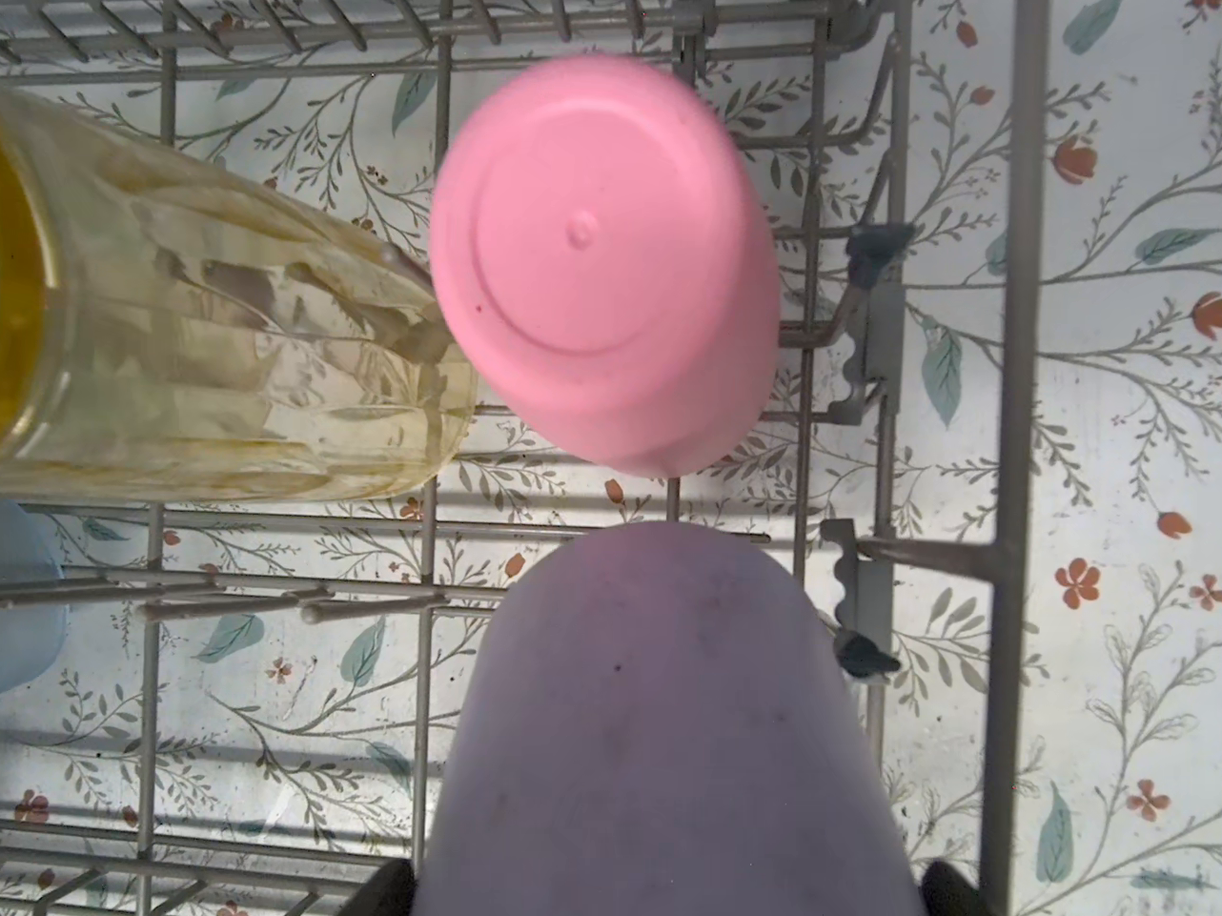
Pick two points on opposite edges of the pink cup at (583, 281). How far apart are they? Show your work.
True span: about 5.9 cm
Endpoints: (455, 337), (760, 206)
Span in pixels = sqrt((760 - 455)^2 + (337 - 206)^2) = 332 px
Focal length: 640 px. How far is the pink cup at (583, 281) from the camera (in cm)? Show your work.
Distance = focal length * true span / span in pixels = 640 * 5.9 / 332 = 11.4 cm
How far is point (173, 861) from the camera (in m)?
0.278
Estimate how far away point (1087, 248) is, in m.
0.244
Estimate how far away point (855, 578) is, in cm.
17.1
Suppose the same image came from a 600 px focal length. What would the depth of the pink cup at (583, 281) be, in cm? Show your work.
Distance = focal length * true span / span in pixels = 600 * 5.9 / 332 = 10.7 cm
